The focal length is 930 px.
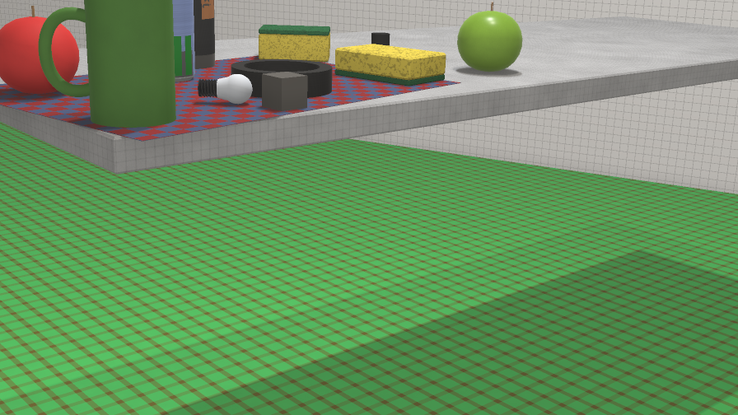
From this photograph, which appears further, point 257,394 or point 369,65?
point 257,394

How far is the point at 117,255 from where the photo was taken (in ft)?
7.45

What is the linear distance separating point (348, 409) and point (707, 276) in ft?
3.65

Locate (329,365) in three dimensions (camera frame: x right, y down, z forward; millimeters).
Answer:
(-75, 295, 1735)

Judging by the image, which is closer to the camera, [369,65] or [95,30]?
[95,30]

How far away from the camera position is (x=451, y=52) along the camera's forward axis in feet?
4.18

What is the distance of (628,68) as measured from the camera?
3.828 feet

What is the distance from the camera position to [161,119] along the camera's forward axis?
74.8cm

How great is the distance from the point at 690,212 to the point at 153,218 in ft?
5.18

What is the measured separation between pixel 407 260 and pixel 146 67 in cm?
161.5

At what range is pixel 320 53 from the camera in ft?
3.72

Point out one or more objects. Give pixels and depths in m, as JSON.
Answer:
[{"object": "bulb", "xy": [226, 88], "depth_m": 0.835}, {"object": "mug", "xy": [121, 61], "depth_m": 0.721}, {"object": "cube", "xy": [284, 90], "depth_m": 0.819}, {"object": "sponge", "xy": [390, 64], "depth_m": 0.986}]

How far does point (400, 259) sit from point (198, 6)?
1351 millimetres

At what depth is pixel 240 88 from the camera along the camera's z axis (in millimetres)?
834

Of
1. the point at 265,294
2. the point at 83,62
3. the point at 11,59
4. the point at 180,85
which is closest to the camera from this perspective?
the point at 11,59

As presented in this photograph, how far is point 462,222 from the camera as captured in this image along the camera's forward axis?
2.62m

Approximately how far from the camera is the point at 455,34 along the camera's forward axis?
59.35 inches

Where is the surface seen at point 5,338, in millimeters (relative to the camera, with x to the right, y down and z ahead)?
(-707, 255, 1801)
